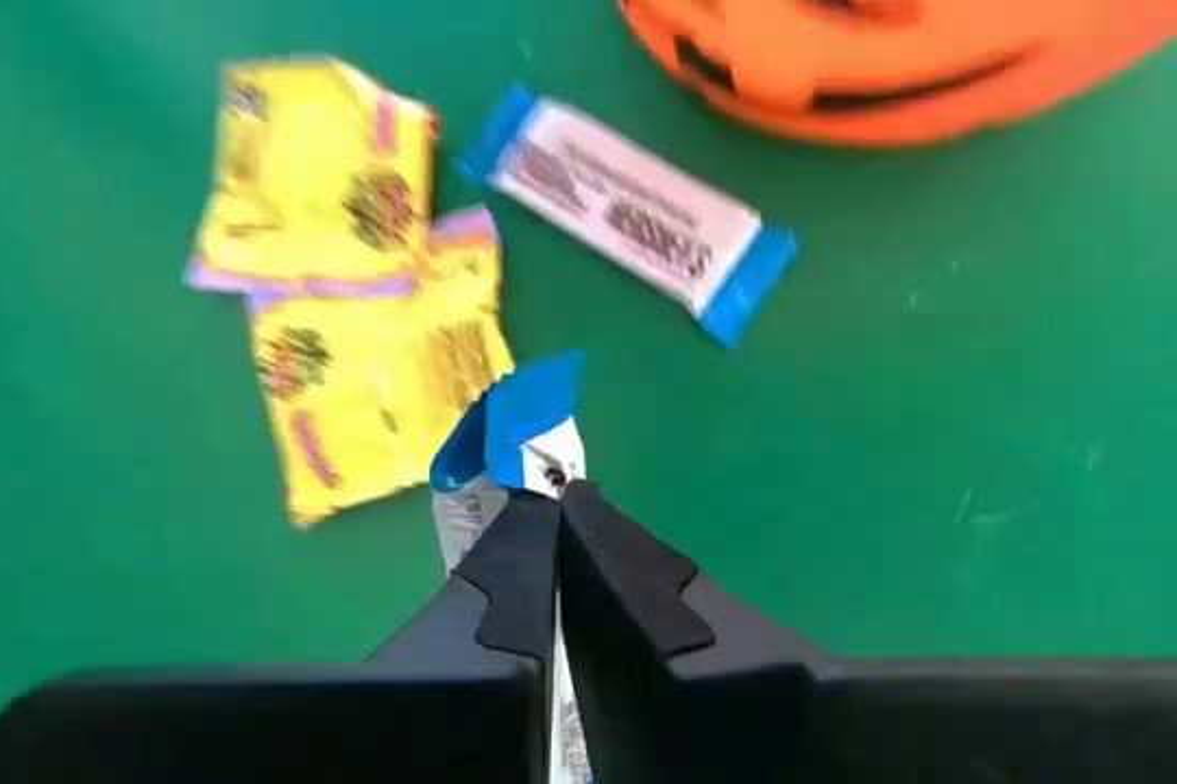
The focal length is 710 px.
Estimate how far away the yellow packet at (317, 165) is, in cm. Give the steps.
Real size ≈ 6.9 cm
Edges: (310, 275), (325, 60)
Apparent size = √((325 - 310)² + (275 - 60)²) = 216 px
Distance from the camera = focal length · real size / apparent size = 710 · 6.9 / 216 = 22.7 cm
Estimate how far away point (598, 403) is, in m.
0.20
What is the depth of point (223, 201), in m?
0.23
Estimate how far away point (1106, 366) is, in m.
0.17
